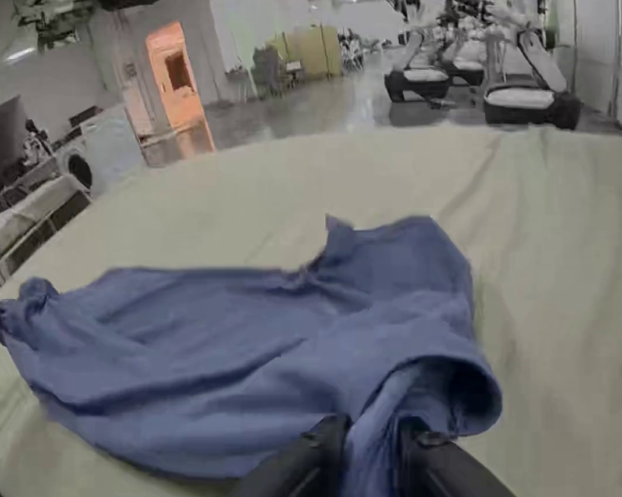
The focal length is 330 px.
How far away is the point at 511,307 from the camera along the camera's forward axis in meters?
0.298

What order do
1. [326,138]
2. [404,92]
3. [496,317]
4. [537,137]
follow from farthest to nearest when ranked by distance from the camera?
[404,92]
[326,138]
[537,137]
[496,317]

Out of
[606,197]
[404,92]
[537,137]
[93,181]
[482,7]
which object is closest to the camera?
[606,197]

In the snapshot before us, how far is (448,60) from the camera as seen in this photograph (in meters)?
3.813

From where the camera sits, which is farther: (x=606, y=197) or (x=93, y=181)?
(x=93, y=181)

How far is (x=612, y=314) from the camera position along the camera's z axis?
0.244m

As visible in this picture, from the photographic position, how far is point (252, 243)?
54.1cm

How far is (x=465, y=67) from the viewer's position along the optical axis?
3691mm

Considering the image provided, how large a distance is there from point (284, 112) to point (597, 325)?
4.868 meters

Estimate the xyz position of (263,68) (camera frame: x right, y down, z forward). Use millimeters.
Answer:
(-1086, -3642, 6125)

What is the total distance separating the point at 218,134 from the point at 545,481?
493.6 cm

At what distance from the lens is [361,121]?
3.131 metres

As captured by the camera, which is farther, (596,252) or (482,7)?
(482,7)

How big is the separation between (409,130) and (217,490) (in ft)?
3.148

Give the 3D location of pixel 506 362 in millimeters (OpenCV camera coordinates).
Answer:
(175, 102, 250)

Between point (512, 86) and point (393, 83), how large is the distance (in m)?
1.591

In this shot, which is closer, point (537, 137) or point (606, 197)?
point (606, 197)

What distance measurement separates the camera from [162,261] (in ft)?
1.896

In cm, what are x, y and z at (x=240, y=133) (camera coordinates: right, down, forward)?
(-93.5, -147.5, 408.5)

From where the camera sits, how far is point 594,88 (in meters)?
2.188

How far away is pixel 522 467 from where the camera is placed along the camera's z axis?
0.172 meters

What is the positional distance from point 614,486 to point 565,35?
13.833 ft

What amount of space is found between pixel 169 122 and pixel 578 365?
8.486 meters
